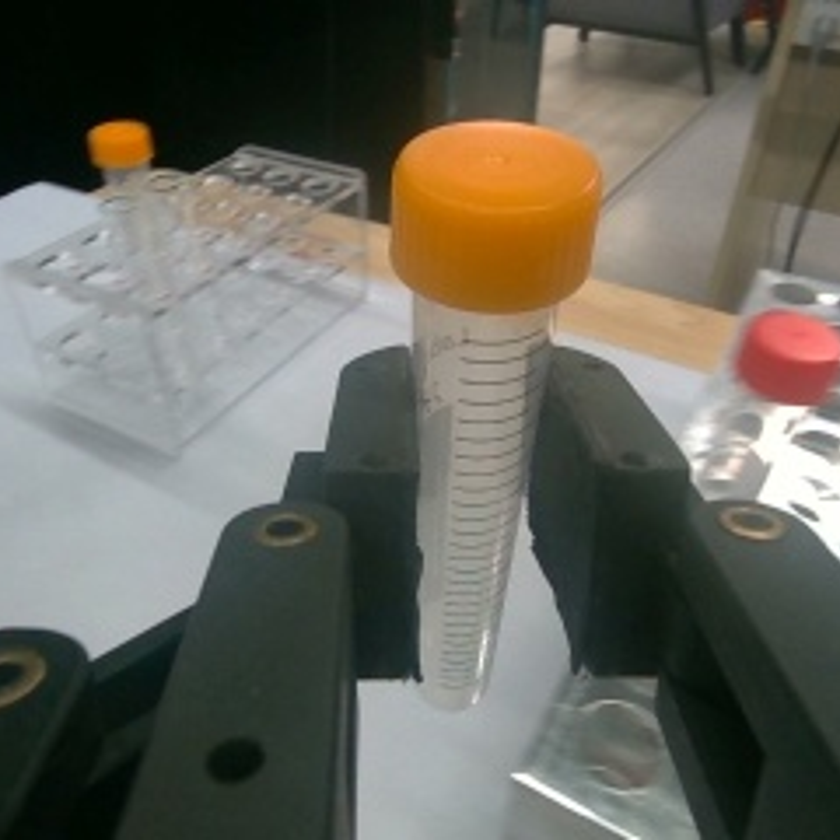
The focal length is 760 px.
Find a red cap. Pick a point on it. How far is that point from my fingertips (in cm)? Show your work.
Where the fingertips would meet: pixel (479, 464), depth ≈ 11.2 cm
Red cap: pixel (792, 348), depth ≈ 15.5 cm
Forward = object depth − fingertip depth = 15.5 − 11.2 = 4.3 cm
Right of the fingertips ≈ 6.8 cm
Down from the fingertips ≈ -2.1 cm
Total distance = √(forward² + right² + down²) = √(4.3² + 6.8² + (-2.1)²) = 8.3 cm
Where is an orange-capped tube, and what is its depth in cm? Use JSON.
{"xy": [495, 211], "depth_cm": 6.3}
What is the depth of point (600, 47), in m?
3.564
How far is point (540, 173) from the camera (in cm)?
6.6
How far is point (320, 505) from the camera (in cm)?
7.3
